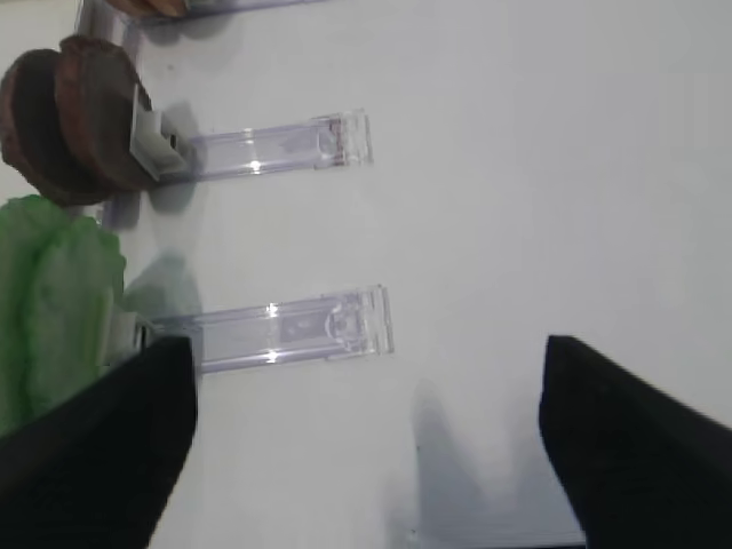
Question: Any lettuce in view? True or false?
Answer: True

